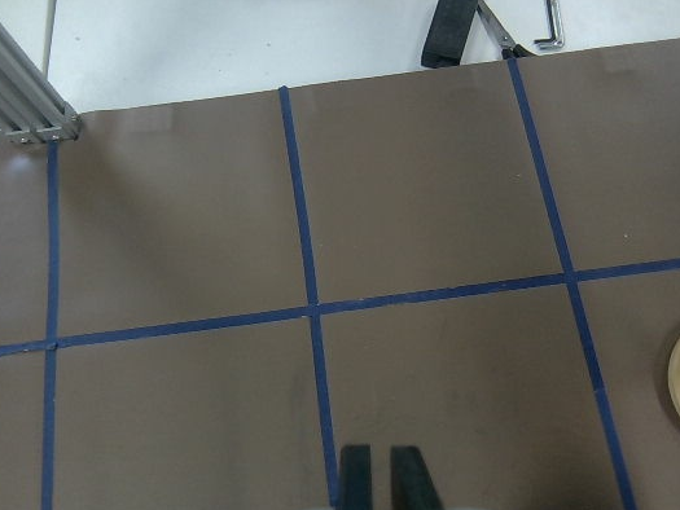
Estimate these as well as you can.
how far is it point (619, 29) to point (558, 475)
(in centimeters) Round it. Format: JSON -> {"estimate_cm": 52}
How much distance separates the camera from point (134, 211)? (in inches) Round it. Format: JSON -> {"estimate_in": 23}
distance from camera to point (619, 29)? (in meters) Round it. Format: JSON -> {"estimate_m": 0.71}
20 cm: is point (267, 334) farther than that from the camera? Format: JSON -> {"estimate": true}
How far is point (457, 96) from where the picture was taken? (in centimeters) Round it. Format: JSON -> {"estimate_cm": 61}
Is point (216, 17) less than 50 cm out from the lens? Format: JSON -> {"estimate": false}
